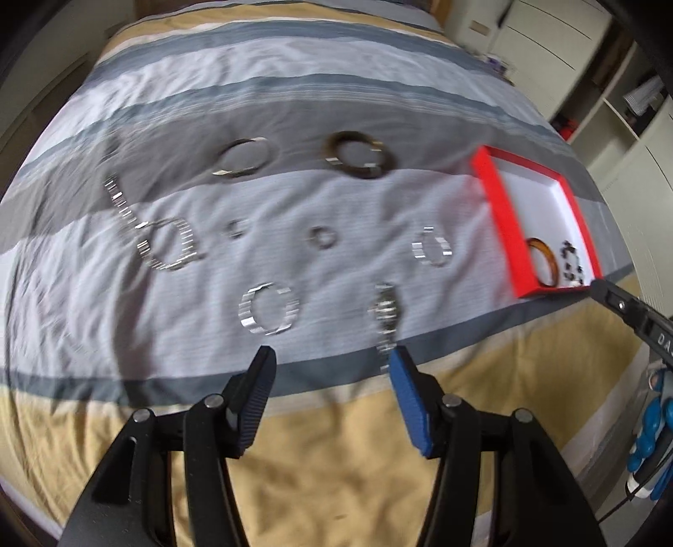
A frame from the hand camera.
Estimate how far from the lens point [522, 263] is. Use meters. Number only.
0.227

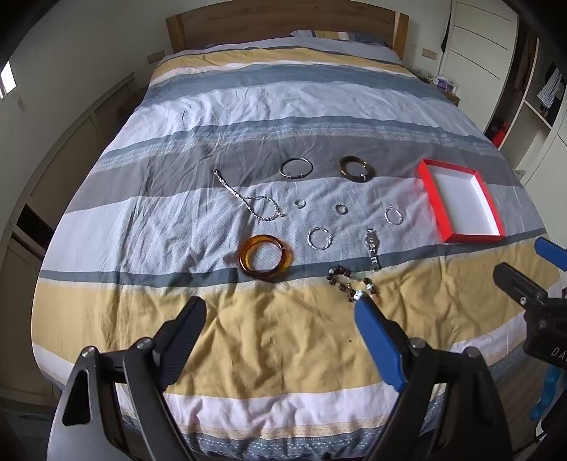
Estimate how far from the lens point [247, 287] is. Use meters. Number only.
0.316

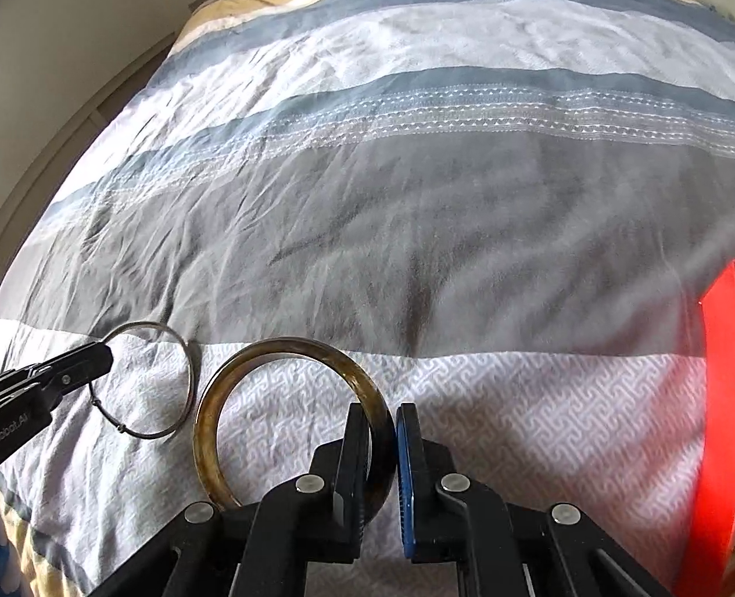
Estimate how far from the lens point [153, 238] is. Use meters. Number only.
0.270

